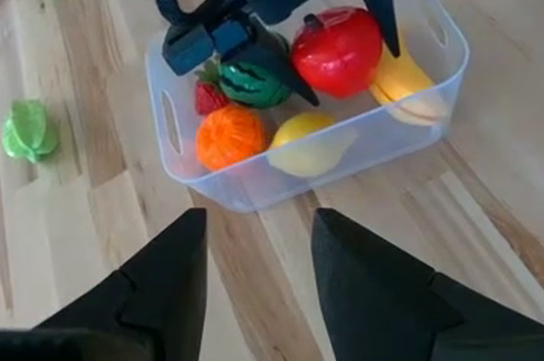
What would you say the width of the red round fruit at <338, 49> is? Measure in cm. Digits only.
5.6
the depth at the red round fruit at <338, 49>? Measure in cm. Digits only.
30.8
